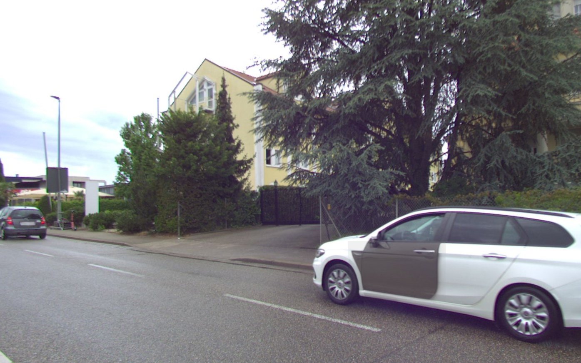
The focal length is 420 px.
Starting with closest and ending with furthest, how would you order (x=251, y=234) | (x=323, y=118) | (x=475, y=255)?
(x=475, y=255), (x=323, y=118), (x=251, y=234)

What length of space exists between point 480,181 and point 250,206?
12199mm

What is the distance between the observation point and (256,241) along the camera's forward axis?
53.0ft

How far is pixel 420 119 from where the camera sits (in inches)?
517

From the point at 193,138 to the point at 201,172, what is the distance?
1554mm

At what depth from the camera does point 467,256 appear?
481 cm

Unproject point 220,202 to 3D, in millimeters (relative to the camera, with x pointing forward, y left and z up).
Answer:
(20736, 3397, -1019)

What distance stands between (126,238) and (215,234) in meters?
4.48

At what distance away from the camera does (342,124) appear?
12398 millimetres

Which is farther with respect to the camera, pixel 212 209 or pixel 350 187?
pixel 212 209

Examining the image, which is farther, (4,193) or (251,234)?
(4,193)

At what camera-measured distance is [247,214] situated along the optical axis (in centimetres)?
2175

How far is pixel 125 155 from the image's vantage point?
160 ft

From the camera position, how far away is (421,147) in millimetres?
15915

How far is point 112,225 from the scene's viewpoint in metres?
25.3

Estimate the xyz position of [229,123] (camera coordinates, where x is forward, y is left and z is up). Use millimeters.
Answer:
(23060, 3293, 3072)

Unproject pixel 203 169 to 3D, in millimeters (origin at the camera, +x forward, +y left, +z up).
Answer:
(19381, 3936, 530)

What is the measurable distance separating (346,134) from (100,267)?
7.71 m

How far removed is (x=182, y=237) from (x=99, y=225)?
8.46 m

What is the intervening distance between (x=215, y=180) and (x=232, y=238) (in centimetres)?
359

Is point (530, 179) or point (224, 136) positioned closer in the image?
point (530, 179)

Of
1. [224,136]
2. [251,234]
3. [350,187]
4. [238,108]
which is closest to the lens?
[350,187]

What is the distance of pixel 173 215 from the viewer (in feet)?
62.7
